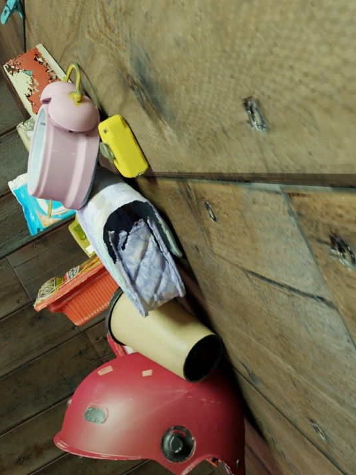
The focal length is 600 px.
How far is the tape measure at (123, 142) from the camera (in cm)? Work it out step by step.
Edges: (106, 119), (136, 177)
Actual size across the view: about 6.1 cm
Size in the image = sqrt((136 - 106)^2 + (177 - 119)^2) = 65 px
Depth = focal length * actual size / size in the image = 600 * 6.1 / 65 = 56.3 cm
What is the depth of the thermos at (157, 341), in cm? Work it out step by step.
Edges: (109, 302), (219, 361)
Actual size across the view: about 14.8 cm
Size in the image = sqrt((219 - 109)^2 + (361 - 302)^2) = 125 px
Depth = focal length * actual size / size in the image = 600 * 14.8 / 125 = 71.0 cm
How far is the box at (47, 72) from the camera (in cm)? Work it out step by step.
Edges: (3, 65), (91, 103)
Actual size across the view: about 12.4 cm
Size in the image = sqrt((91 - 3)^2 + (103 - 65)^2) = 96 px
Depth = focal length * actual size / size in the image = 600 * 12.4 / 96 = 77.5 cm
